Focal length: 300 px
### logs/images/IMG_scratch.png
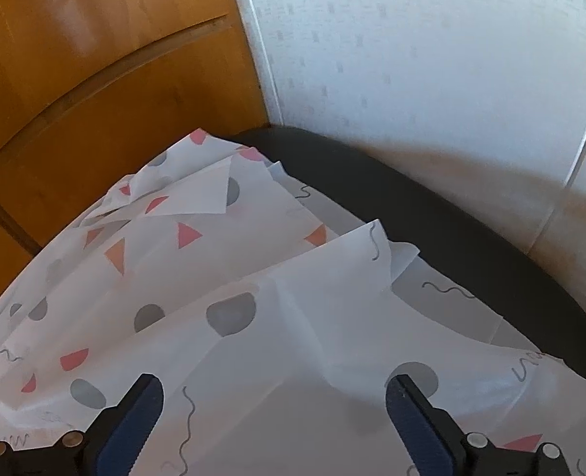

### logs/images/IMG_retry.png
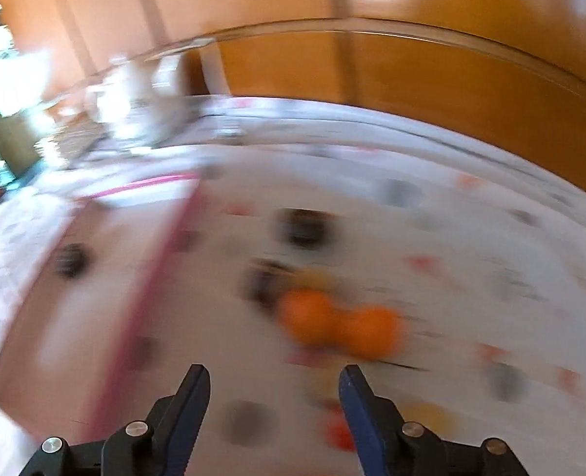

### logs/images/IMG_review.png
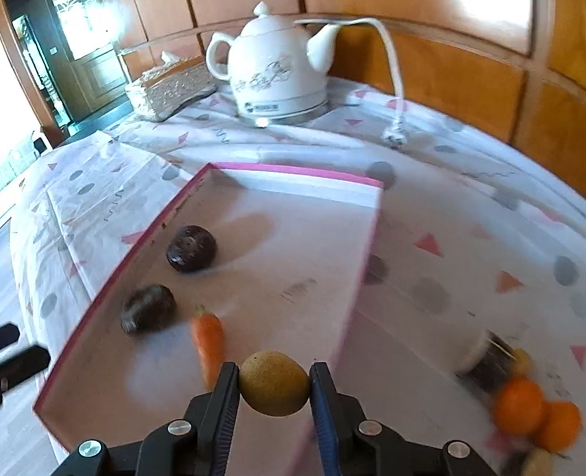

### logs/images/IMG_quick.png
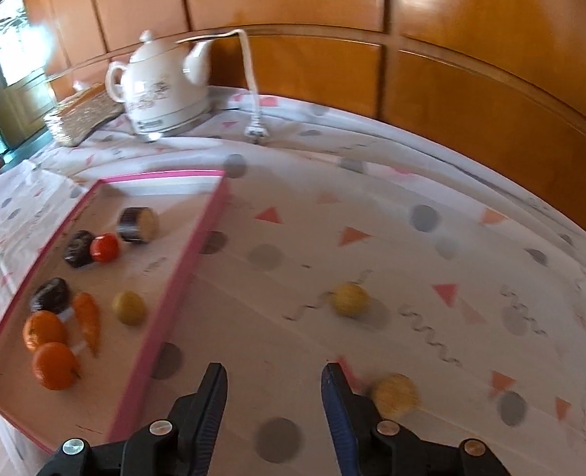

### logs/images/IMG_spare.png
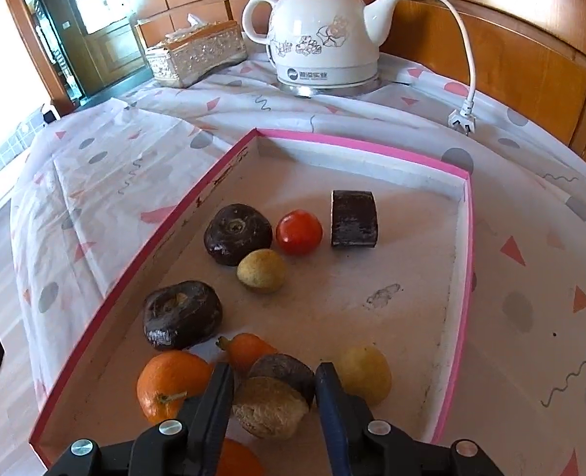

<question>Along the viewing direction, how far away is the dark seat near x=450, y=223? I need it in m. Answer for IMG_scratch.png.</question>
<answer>Roughly 0.256 m from the viewpoint.</answer>
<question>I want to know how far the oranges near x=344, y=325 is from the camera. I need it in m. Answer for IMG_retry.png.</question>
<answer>Approximately 0.180 m.</answer>
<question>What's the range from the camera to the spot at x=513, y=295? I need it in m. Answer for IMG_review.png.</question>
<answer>That's 0.208 m.</answer>
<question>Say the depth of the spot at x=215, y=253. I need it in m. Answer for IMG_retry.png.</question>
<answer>The camera is 0.270 m from the spot at x=215, y=253.</answer>
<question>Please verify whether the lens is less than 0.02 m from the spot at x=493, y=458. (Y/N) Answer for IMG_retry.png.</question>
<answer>N</answer>
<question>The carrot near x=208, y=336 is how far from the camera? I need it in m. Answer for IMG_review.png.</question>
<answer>Around 0.183 m.</answer>
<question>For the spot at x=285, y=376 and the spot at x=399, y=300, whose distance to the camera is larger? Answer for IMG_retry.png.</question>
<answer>The spot at x=399, y=300 is further.</answer>
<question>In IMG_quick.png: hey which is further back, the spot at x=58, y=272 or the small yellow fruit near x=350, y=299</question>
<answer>The spot at x=58, y=272, it's more distant.</answer>
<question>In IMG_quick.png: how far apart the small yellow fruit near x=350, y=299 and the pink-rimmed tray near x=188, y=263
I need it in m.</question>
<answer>About 0.135 m.</answer>
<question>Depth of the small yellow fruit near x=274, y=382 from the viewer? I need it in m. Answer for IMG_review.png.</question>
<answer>It's roughly 0.102 m from the lens.</answer>
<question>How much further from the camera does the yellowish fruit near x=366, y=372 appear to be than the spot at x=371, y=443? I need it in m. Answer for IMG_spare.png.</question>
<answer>About 0.057 m further away.</answer>
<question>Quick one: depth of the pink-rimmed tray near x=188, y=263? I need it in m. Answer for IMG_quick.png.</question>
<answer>The camera is 0.240 m from the pink-rimmed tray near x=188, y=263.</answer>
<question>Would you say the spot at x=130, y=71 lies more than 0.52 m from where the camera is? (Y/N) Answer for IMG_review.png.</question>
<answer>Y</answer>
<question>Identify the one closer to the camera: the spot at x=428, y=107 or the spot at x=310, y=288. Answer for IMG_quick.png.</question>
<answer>The spot at x=310, y=288 is in front.</answer>
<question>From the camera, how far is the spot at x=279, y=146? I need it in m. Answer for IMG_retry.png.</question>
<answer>0.344 m.</answer>
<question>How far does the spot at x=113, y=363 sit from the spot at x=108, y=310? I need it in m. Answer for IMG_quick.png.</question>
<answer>roughly 0.055 m</answer>
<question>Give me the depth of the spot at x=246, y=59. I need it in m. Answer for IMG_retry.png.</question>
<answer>Roughly 0.440 m.</answer>
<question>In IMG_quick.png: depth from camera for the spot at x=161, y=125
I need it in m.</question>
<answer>The spot at x=161, y=125 sits about 0.451 m away.</answer>
